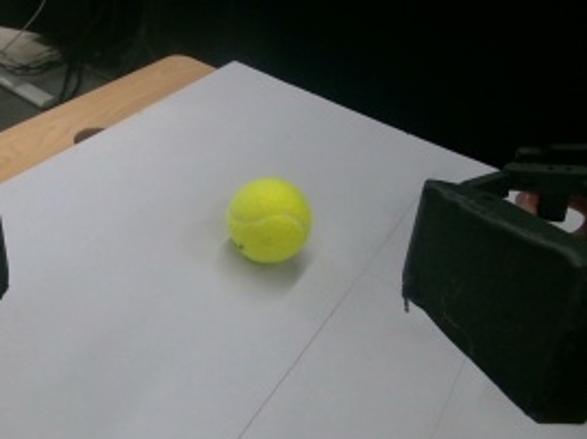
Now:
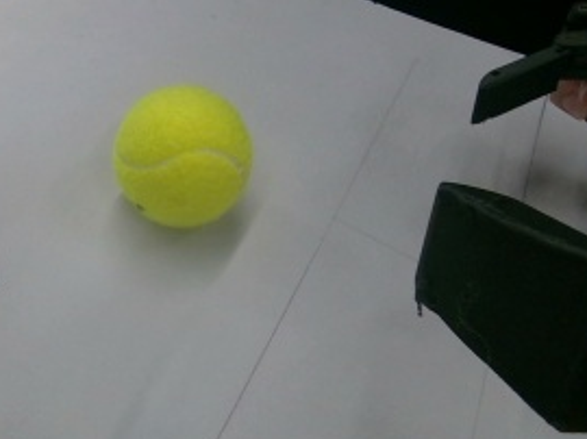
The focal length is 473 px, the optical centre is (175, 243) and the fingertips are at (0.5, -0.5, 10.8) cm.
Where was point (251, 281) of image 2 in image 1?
[305, 301]
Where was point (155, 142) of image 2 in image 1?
[256, 207]
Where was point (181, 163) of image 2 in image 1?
[270, 220]
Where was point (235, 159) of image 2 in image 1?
[301, 222]
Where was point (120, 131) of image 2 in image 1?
[233, 201]
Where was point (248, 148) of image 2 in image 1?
[309, 218]
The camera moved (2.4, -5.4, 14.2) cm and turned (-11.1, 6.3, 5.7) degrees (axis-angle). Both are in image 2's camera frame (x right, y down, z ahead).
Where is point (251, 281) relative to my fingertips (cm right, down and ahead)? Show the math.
In image 1: (305, 301)
Lens distortion: small
Corrected for the turn = (305, 301) rotated by (11.1, -6.3, -5.7) degrees = (251, 198)
Shift in y = 198 - 281 = -83 px
Pixels from centre = 198 - 243 = -45 px
Depth = (focal length * move down - pixels from centre * move ahead) / shift = (473 * (-5.4) - (-45) * 14.2) / (-83) = (-2554.2 - (-639)) / (-83) = -1915.2 / (-83) = 23.1 cm
Right of the camera = (x - centre x) * depth / focal length = (251 - 175) * 23.1 / 473 = 3.7 cm
Down from the camera = (y - centre y) * depth / focal length = (281 - 243) * 23.1 / 473 = 1.9 cm
Offset = (right, down, depth) - fingertips = (3.7, 1.9, 23.1) - (0.5, -0.5, 10.8) = (3.2, 2.4, 12.3) cm
Would closing now pinch that exact spot? no
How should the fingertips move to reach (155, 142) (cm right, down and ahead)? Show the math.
In image 1: (256, 207)
Lens distortion: small
Corrected for the turn = (256, 207) rotated by (11.1, -6.3, -5.7) degrees = (196, 108)
Shift in x = 196 - 155 = 41 px
Pixels from centre = 196 - 175 = 21 px
Depth = (focal length * move right - pixels from centre * move ahead) / shift = (473 * 2.4 - 21 * 14.2) / 41 = (1135.2 - 298.2) / 41 = 837 / 41 = 20.4 cm
Right of the camera = (x - centre x) * depth / focal length = (155 - 175) * 20.4 / 473 = -0.9 cm
Down from the camera = (y - centre y) * depth / focal length = (142 - 243) * 20.4 / 473 = -4.4 cm
Offset = (right, down, depth) - fingertips = (-0.9, -4.4, 20.4) - (0.5, -0.5, 10.8) = (-1.4, -3.9, 9.6) cm
Would closing now pinch that exact spot? no
